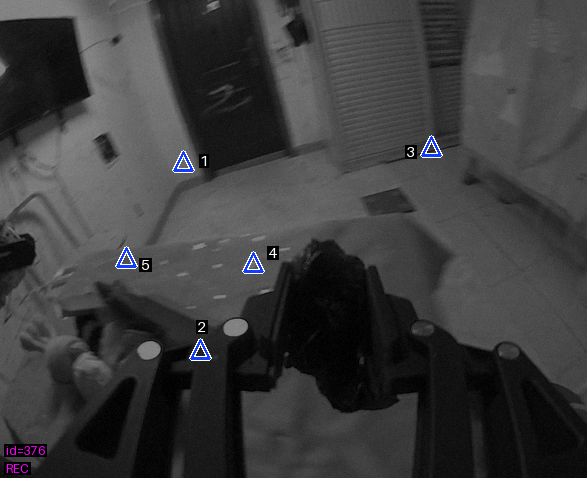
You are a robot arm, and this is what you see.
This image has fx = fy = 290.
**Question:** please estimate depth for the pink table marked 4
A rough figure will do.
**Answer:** 1 ft

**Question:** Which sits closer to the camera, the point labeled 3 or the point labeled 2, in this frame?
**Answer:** the point labeled 2

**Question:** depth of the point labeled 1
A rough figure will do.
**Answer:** 8 ft

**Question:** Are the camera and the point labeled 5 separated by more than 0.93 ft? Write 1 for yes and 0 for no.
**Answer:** 1

